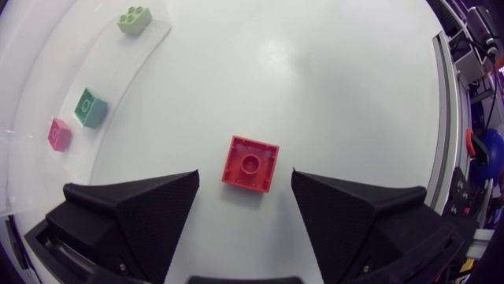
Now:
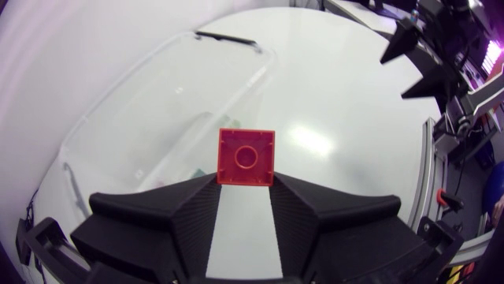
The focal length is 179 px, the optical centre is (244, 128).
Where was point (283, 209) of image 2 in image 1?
on the gripper
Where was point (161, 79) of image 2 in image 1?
out of view
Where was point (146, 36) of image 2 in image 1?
out of view
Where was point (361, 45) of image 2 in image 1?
out of view
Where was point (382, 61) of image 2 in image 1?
out of view
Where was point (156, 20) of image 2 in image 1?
out of view
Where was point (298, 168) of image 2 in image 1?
[241, 60]
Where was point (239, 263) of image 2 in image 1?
hidden
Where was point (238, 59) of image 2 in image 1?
out of view
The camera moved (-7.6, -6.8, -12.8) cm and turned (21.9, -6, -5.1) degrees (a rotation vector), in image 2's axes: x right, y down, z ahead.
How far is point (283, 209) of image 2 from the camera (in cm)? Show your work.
Same point in image 1: it moves with the camera, so can't triangulate
Depth: about 7.4 cm
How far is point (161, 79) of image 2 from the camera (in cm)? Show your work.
Same point in image 1: out of view, so can't triangulate
Depth: about 26.2 cm
